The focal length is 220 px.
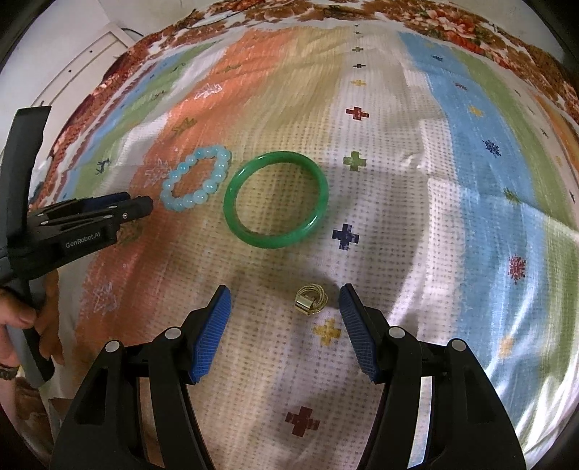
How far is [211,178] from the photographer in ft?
0.55

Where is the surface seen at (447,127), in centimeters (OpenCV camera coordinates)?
(14.2, -9.8, 14.4)

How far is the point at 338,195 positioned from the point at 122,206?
0.17 metres

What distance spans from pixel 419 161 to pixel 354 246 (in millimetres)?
85

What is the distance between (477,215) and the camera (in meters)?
0.12

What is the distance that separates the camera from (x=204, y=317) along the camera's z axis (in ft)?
0.29

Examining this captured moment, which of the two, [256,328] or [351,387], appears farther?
[256,328]

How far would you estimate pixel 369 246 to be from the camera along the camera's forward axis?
0.12 metres

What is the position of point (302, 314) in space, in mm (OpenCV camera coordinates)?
(8, 44, 119)

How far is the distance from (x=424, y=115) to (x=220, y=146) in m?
0.19

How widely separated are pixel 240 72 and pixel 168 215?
225 millimetres

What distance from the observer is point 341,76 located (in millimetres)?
196

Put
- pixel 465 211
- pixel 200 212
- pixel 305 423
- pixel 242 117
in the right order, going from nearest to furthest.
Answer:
pixel 305 423
pixel 465 211
pixel 200 212
pixel 242 117

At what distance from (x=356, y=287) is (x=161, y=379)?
4.12 inches

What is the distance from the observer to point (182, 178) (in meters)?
0.18

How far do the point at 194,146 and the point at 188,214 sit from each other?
0.257 ft

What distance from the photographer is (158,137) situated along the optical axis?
218 millimetres

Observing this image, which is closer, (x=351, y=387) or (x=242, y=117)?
(x=351, y=387)

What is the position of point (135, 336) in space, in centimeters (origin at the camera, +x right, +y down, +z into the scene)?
(-11.9, 7.7, 12.9)

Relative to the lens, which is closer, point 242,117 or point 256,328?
point 256,328

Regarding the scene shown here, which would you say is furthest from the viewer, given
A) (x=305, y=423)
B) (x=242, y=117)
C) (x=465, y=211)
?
(x=242, y=117)

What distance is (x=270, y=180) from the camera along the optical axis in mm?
156

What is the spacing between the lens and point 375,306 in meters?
0.11
